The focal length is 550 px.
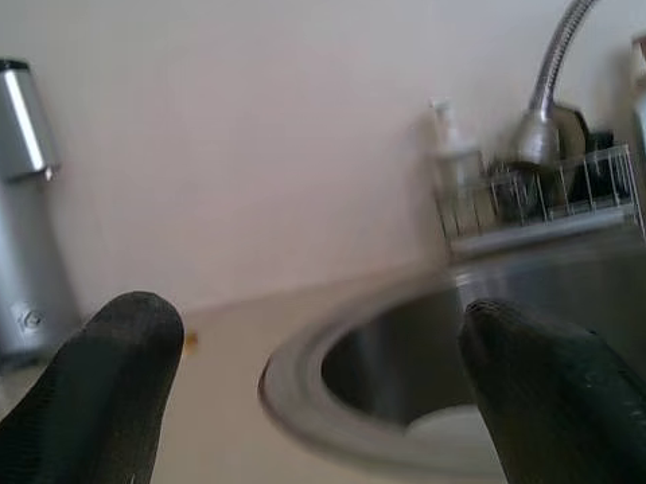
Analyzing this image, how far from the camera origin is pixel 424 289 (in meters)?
0.582

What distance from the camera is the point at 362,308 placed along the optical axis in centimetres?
55.9

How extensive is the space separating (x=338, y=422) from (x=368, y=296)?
275mm

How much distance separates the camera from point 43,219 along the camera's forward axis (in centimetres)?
76.6

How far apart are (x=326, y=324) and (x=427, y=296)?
0.382 feet

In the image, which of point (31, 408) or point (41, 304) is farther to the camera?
point (41, 304)

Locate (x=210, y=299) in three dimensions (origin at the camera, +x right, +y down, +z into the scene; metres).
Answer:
(-0.164, 0.083, 0.782)

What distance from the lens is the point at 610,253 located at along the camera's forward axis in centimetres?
55.0

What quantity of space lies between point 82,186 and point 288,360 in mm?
501

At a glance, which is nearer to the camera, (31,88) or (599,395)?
(599,395)

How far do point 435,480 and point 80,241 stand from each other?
704mm

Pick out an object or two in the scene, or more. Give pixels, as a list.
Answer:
- wire rack (541,196)

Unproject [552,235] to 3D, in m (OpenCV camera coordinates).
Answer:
(0.244, -0.006, 0.600)

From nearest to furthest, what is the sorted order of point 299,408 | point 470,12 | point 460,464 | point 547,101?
point 460,464
point 299,408
point 547,101
point 470,12

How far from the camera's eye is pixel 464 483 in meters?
0.241

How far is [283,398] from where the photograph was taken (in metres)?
0.384

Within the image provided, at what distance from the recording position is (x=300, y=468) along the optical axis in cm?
28.9

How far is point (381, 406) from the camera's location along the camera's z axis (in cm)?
50.1
